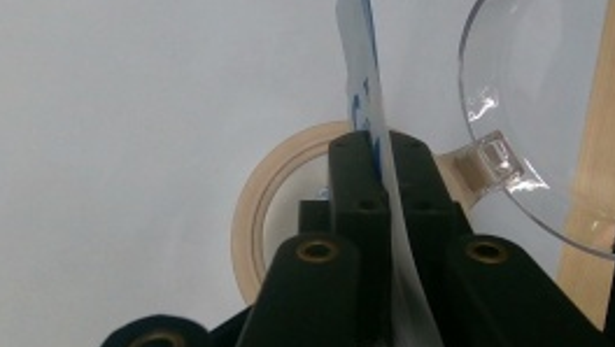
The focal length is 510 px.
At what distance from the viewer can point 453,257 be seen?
7.5 centimetres

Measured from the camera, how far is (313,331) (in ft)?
0.20

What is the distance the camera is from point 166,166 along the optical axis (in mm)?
255

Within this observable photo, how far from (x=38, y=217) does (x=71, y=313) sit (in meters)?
0.05

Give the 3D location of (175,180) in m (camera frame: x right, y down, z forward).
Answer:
(-0.064, 0.004, 0.254)

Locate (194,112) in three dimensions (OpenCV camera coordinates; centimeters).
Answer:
(-5.7, -3.0, 26.1)

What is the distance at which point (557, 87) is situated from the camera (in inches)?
11.11

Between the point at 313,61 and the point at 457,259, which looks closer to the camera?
the point at 457,259

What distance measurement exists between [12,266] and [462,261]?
233 millimetres

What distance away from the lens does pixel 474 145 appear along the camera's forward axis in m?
0.16

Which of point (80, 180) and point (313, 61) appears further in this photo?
point (313, 61)

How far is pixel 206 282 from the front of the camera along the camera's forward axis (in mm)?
246

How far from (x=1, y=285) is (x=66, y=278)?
28 mm

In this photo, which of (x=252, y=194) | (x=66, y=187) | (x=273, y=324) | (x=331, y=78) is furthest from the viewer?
(x=331, y=78)

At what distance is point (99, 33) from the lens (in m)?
0.27

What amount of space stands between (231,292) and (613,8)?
0.949ft

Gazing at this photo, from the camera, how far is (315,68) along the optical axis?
0.887 ft

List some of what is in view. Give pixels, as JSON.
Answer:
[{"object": "white printed food pouch", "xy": [366, 82]}]
